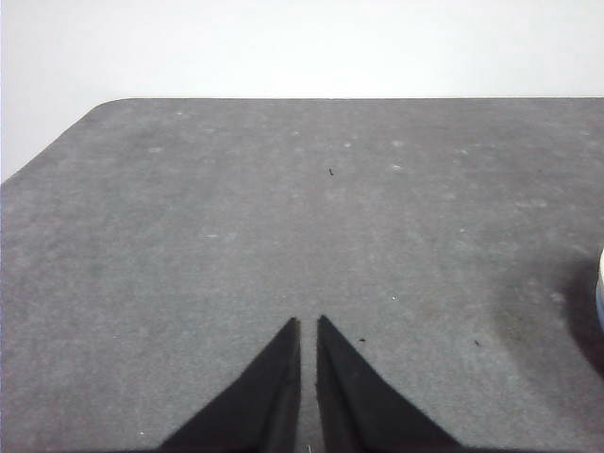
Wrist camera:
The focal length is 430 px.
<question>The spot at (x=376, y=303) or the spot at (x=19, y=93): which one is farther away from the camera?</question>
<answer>the spot at (x=19, y=93)</answer>
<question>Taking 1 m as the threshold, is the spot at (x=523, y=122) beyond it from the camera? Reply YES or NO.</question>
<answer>NO</answer>
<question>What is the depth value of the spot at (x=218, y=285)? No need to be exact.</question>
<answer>0.32 m</answer>
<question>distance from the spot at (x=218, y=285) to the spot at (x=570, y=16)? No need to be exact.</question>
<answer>0.71 m</answer>
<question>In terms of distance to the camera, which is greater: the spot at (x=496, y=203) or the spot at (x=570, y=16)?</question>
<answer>the spot at (x=570, y=16)</answer>
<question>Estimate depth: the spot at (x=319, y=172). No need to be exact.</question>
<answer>0.48 m</answer>
